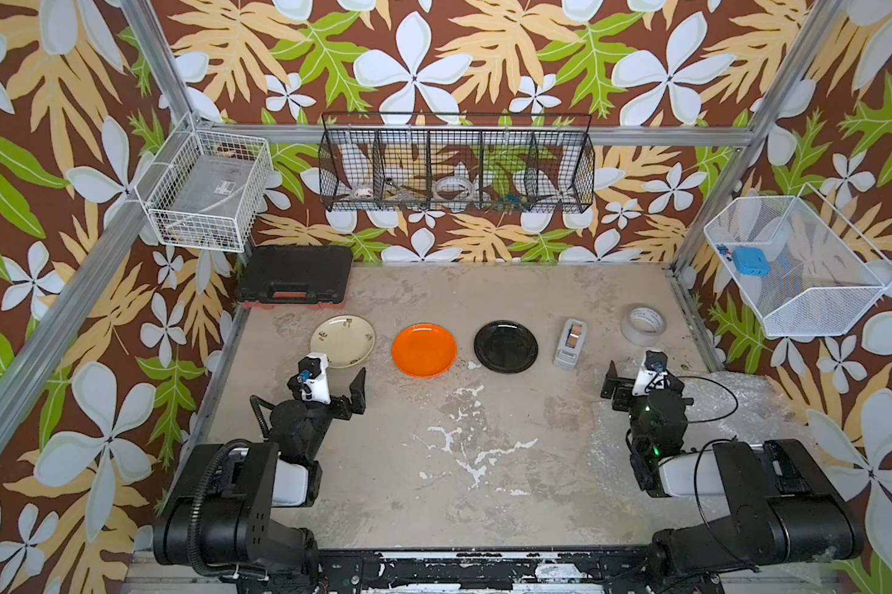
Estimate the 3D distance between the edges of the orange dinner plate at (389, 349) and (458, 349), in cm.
16.4
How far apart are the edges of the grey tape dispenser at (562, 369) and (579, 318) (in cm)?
12.8
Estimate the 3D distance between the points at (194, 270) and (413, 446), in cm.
61.5
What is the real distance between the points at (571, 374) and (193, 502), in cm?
79.4
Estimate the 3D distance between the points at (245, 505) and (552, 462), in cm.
61.8
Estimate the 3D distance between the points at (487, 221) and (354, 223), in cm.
34.9
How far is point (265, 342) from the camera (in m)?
1.073
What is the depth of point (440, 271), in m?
1.224
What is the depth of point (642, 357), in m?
0.799
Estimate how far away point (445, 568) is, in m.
0.773
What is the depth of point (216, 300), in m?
1.078
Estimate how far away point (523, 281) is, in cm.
120.4
